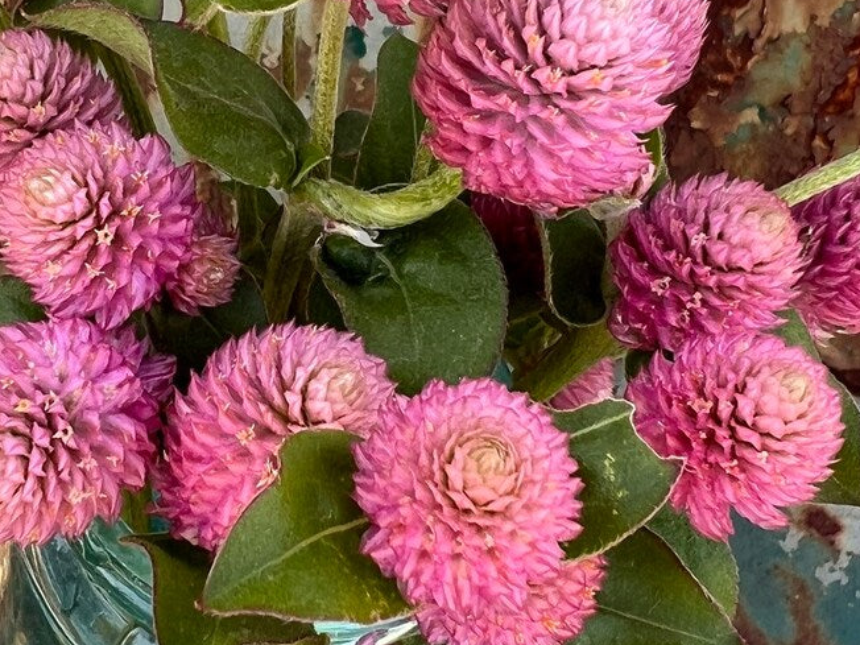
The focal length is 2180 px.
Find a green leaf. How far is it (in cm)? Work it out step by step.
Position in the image: (304, 542)
Endpoints: (292, 619), (323, 429)
Size in pixels = sqrt((323 - 292)^2 + (619 - 429)^2) = 193 px
Actual size ≈ 2.9 cm
Depth = focal length * actual size / size in pixels = 2180 * 2.9 / 193 = 32.8 cm
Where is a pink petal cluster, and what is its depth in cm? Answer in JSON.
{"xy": [559, 74], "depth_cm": 30.6}
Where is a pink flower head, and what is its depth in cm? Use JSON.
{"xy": [478, 521], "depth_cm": 30.9}
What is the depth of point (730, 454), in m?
0.341
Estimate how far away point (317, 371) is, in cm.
32.9
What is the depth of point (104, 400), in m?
0.333
